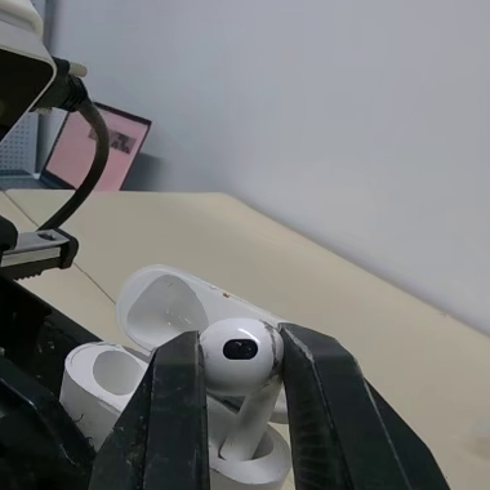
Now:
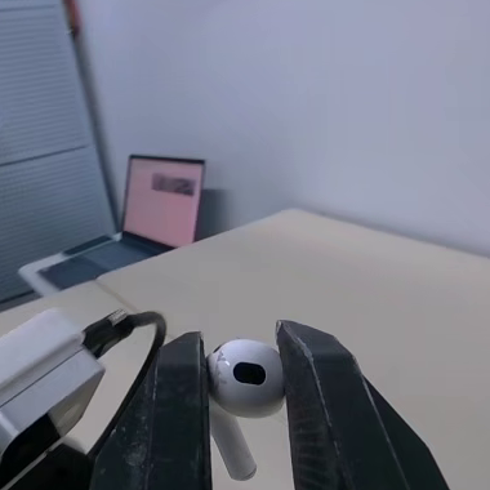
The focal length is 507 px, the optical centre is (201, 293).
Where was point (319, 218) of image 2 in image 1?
[249, 204]
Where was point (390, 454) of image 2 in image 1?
on the gripper
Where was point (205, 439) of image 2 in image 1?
on the gripper
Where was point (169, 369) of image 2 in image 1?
on the gripper
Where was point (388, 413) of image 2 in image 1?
on the gripper
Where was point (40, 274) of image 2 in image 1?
out of view
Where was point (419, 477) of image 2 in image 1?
on the gripper
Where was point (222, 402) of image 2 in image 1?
on the gripper
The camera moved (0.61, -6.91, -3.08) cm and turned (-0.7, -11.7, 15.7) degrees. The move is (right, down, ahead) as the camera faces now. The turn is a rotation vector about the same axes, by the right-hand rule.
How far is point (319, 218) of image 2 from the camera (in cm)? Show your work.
Match in image 1: (249, 204)
Lens distortion: small
Without the rotation = (249, 204) rotated by (0.7, 11.7, -15.7) degrees = (328, 170)
Parallax in y = 170 - 218 = -48 px
Pixels from centre = 170 - 293 = -123 px
Depth = (focal length * move down - pixels from centre * move ahead) / parallax = (507 * (-6.91) - (-123) * (-3.08)) / (-48) = (-3503.37 - 378.84) / (-48) = -3882.21 / (-48) = 80.9 cm
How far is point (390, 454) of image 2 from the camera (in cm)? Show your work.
Match in image 1: it moves with the camera, so can't triangulate
Estimated depth: about 6.4 cm
